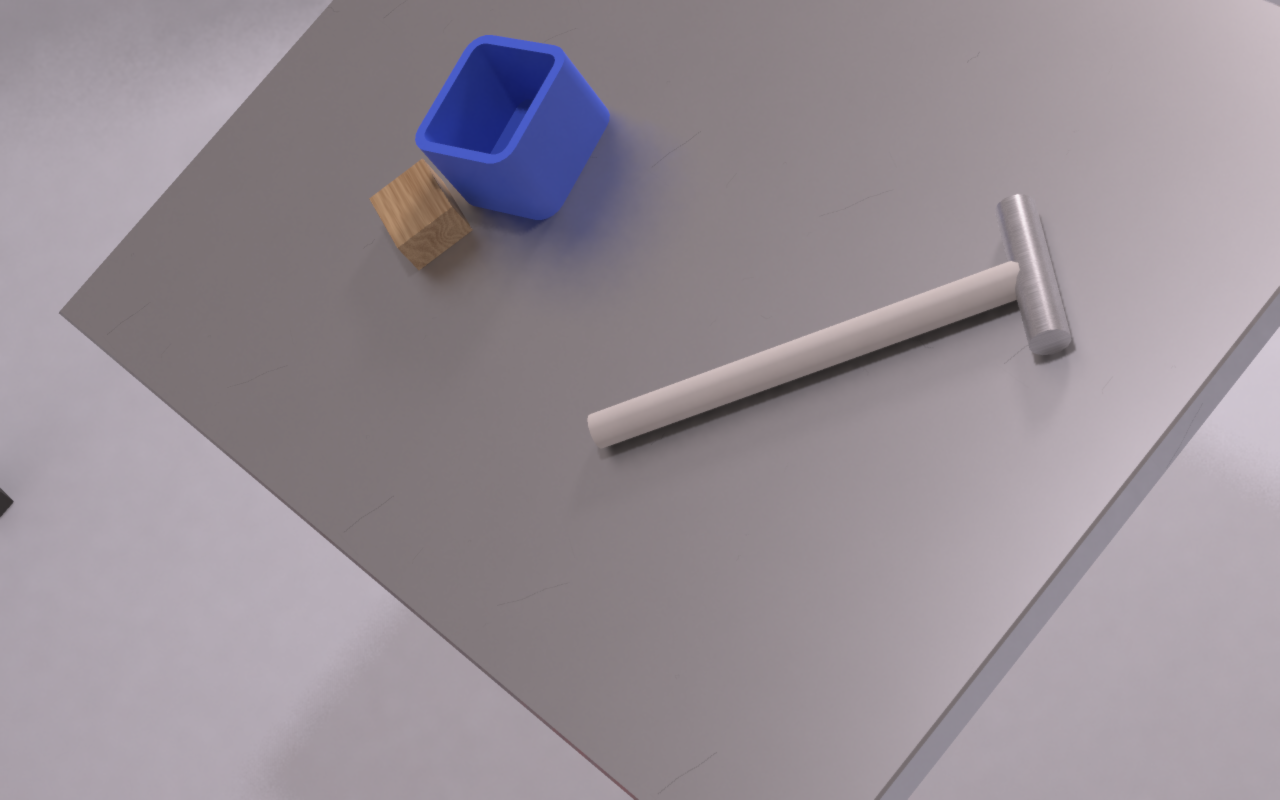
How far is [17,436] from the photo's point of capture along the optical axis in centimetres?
301.9

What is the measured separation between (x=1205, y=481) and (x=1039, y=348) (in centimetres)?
86.9

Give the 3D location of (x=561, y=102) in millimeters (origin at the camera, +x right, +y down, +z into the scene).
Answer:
(-57, -217, 1627)

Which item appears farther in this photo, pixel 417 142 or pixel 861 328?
pixel 417 142

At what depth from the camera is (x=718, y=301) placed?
154.1 centimetres

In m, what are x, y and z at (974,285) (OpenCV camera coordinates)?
(0.213, -0.073, 1.419)

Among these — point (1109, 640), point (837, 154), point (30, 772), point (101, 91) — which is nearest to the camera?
point (837, 154)

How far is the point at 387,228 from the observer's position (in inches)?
66.06

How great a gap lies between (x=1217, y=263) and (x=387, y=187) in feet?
2.107

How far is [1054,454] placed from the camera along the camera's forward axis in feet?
4.468

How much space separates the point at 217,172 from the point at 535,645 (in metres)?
0.593

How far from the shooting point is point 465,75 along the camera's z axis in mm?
1671

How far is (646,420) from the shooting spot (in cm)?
149.1

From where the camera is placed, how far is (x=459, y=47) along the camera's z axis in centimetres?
179.4

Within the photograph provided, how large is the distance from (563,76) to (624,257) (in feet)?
0.466

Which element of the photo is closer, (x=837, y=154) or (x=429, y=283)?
(x=837, y=154)

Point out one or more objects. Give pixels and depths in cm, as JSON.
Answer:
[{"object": "block", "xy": [420, 214], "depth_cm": 166.9}, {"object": "hammer", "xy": [869, 332], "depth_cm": 144.1}]

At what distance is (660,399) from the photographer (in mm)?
1487
